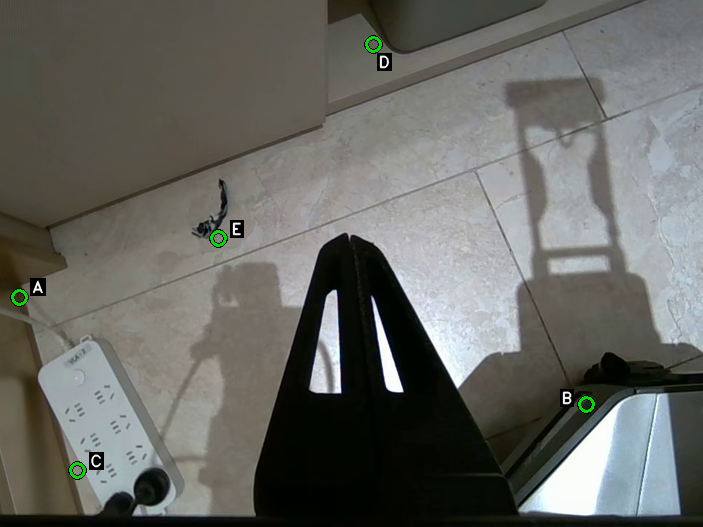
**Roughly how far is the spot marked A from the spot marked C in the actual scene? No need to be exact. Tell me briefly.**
~23 centimeters

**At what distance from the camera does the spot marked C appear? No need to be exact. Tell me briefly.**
Roughly 55 centimeters.

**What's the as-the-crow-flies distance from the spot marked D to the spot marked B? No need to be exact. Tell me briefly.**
Close to 49 centimeters.

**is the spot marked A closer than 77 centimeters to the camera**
Yes

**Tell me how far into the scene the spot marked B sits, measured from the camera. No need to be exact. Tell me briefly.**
Looks like 39 centimeters.

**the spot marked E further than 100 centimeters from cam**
No

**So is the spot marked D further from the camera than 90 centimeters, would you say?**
No

